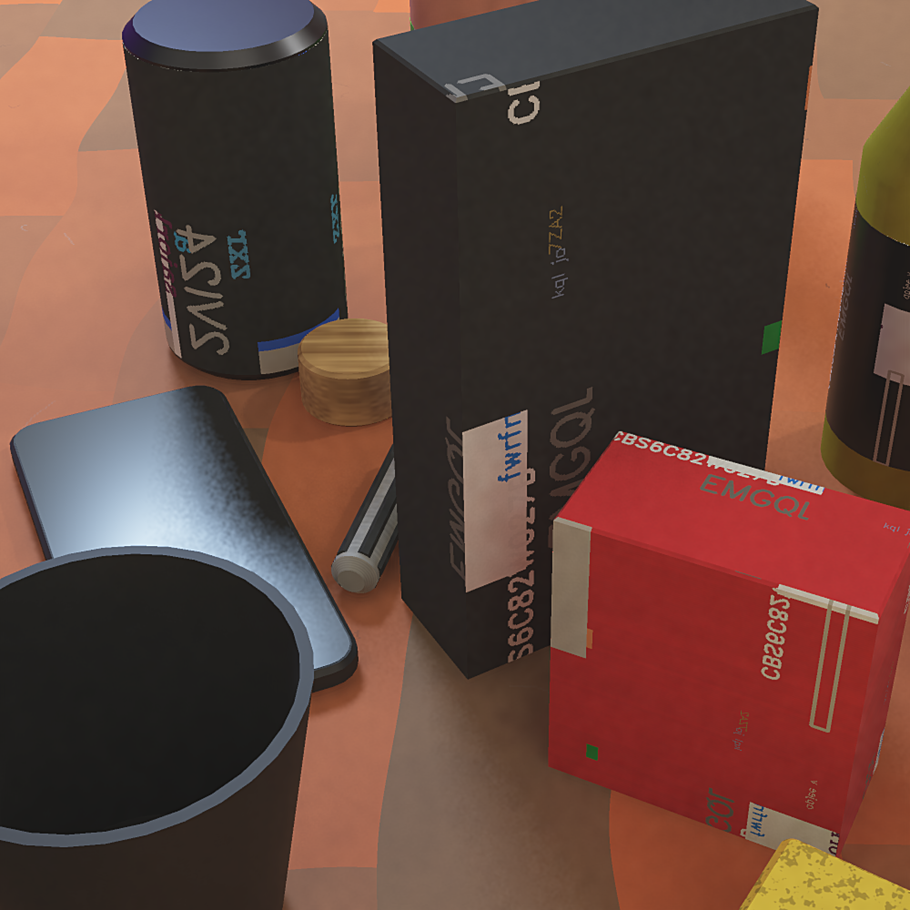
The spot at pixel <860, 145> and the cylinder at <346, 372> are 11.6 inches apart.
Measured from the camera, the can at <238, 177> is 20.7 inches away.
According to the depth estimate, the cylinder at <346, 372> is 21.3 inches from the camera.
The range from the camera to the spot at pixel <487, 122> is 14.1 inches.
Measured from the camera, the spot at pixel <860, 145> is 28.1 inches away.
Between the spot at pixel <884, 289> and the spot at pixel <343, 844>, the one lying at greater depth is the spot at pixel <884, 289>.
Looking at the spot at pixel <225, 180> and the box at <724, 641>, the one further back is the spot at pixel <225, 180>.
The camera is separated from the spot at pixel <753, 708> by 15.0 inches.
